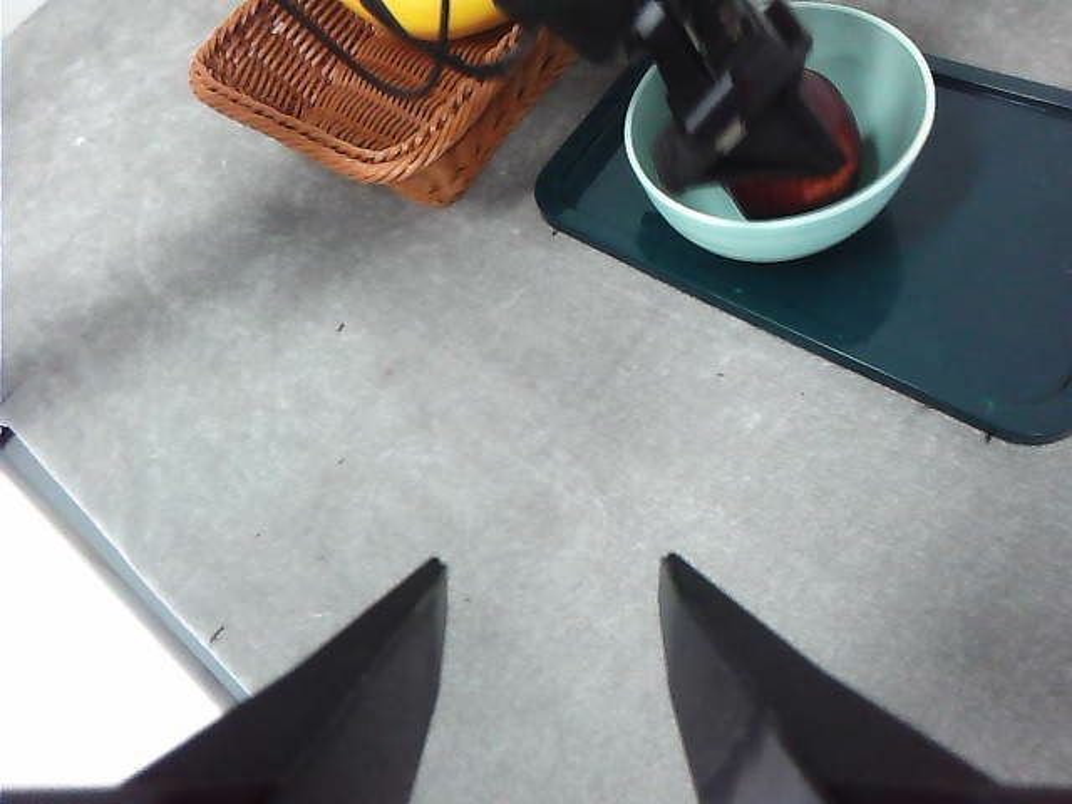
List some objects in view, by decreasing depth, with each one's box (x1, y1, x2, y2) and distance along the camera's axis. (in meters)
brown wicker basket: [191, 0, 575, 206]; 0.446 m
dark green tray: [536, 59, 1072, 444]; 0.310 m
mint green bowl: [625, 2, 935, 263]; 0.310 m

